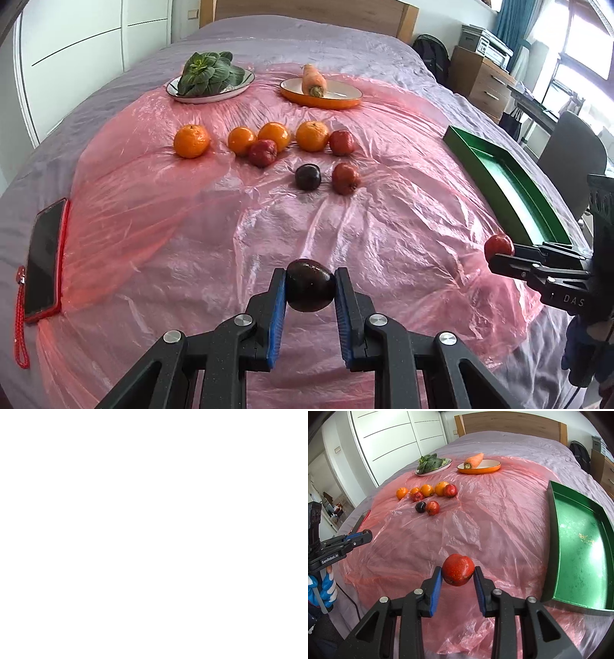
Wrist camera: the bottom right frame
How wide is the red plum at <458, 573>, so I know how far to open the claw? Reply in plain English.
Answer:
My estimate is 1.2 inches.
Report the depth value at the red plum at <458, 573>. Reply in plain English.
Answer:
It's 4.1 inches away.
